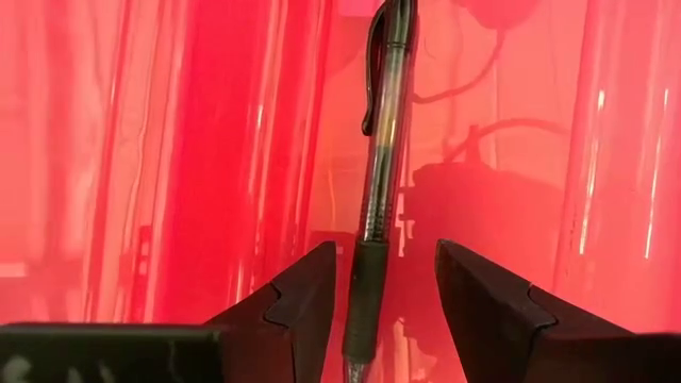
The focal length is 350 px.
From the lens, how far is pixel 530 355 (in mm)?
57

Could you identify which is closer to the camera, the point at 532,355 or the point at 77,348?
the point at 77,348

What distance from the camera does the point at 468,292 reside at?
80mm

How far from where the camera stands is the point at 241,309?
6.4 centimetres

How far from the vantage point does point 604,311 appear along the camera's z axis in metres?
0.109

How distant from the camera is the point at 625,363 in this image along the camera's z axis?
39 mm

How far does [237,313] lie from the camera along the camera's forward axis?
62 millimetres

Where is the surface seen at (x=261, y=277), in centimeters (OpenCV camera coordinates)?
(-2.9, 2.8, 11.9)

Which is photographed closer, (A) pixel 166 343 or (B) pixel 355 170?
(A) pixel 166 343

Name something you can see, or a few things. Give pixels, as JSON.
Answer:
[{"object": "black pen", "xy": [380, 202]}]

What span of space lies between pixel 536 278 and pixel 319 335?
7.6 cm

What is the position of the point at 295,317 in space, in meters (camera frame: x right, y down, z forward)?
(-0.009, 0.022, 0.062)

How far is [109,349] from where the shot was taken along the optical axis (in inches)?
1.42

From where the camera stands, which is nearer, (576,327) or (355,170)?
(576,327)

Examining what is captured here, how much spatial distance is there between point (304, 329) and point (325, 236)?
52 millimetres

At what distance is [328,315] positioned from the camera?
9.0 cm

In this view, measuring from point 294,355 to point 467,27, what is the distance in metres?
0.114

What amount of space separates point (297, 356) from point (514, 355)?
0.040 metres
